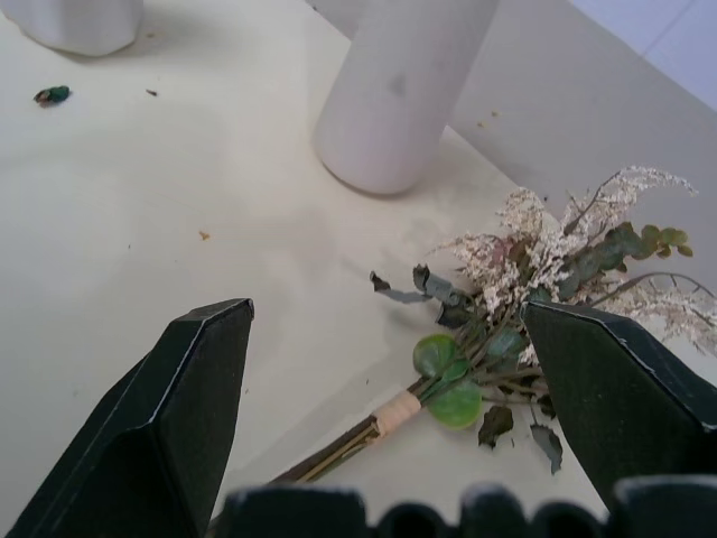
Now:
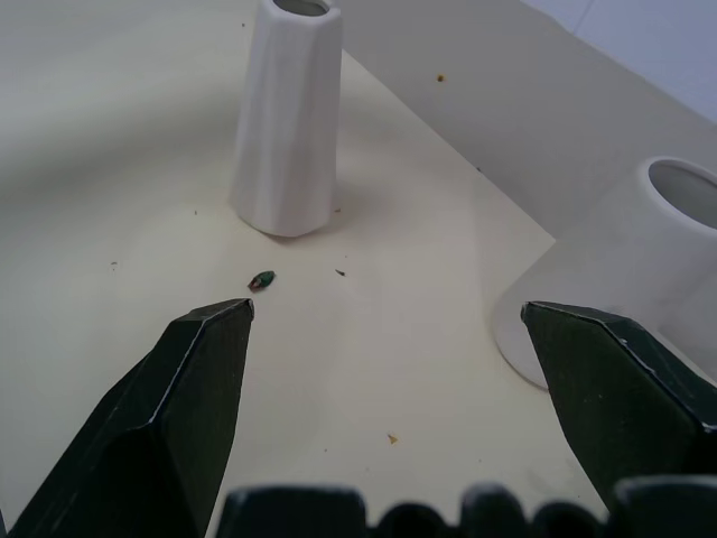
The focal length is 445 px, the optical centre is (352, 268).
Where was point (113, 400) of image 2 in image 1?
on the gripper
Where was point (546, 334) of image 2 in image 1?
on the gripper
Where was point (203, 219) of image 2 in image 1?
out of view
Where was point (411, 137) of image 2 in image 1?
out of view
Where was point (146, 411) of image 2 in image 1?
on the gripper
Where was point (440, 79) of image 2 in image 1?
out of view
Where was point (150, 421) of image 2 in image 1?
on the gripper
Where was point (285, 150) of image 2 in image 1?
out of view
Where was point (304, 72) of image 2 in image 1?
out of view
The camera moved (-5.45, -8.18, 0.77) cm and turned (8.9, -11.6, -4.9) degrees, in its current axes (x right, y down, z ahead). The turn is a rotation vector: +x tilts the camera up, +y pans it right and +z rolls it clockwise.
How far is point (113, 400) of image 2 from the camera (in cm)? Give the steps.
In image 1: it moves with the camera, so can't triangulate
Depth: about 6.2 cm
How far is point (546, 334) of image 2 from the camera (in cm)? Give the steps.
In image 1: it moves with the camera, so can't triangulate
Depth: about 9.4 cm
